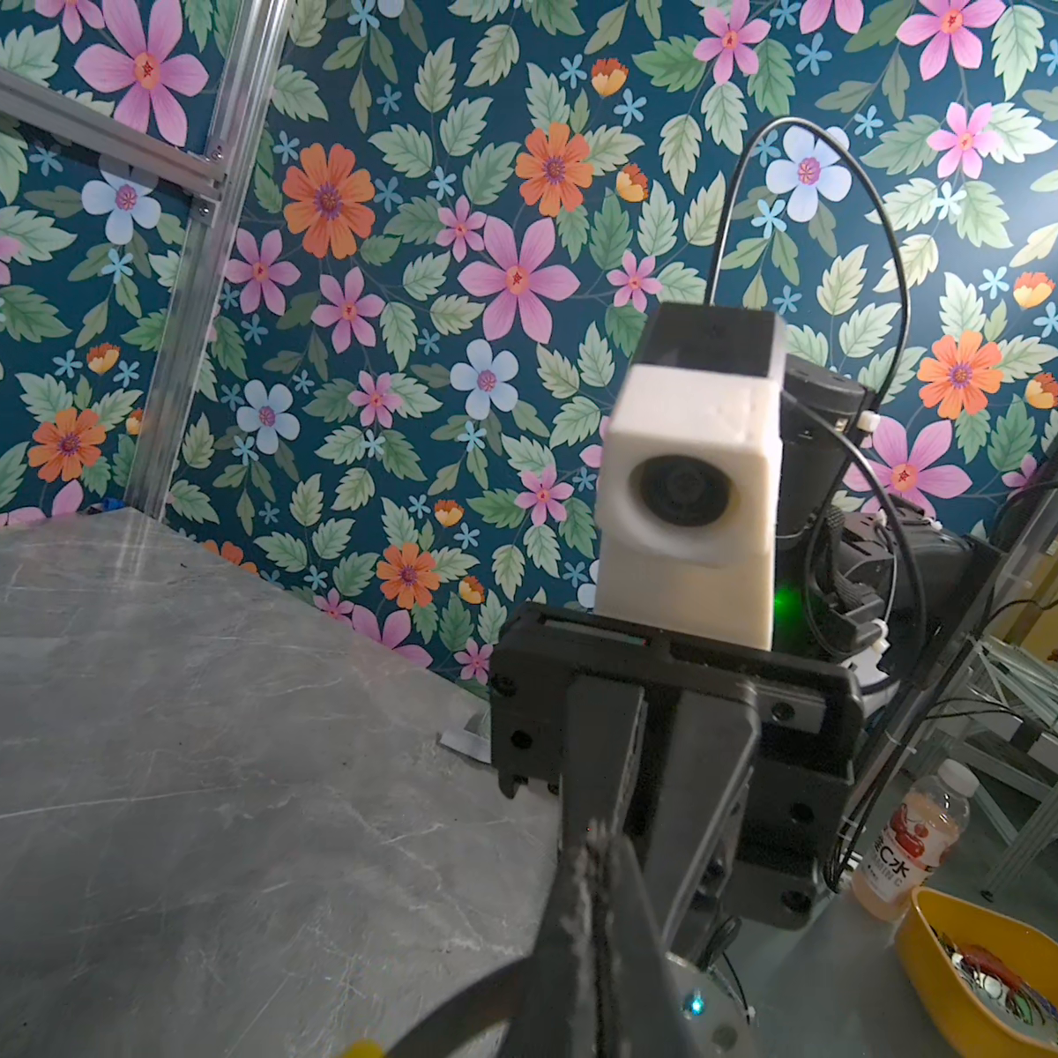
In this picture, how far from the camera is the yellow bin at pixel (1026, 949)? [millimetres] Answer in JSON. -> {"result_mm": 709}
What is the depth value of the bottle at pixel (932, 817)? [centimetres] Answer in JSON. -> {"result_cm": 68.6}
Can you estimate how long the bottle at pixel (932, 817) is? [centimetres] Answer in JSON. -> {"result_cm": 19.9}
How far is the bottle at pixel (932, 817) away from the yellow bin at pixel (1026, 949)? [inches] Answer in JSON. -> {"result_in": 8.1}
